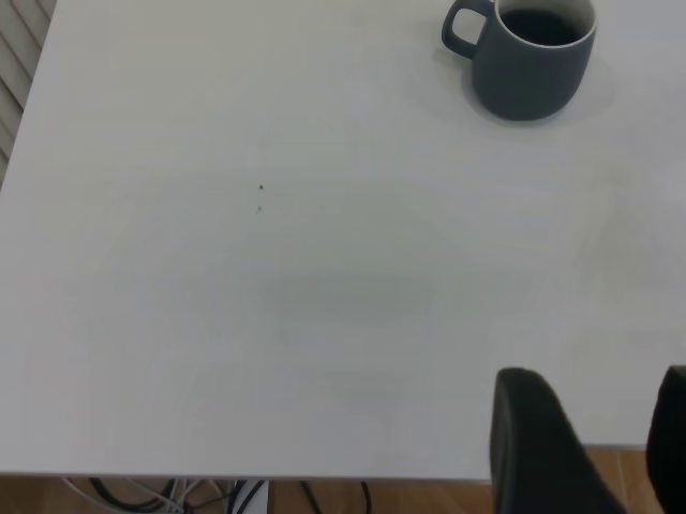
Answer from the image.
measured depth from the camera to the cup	53.0 cm
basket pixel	No basket visible
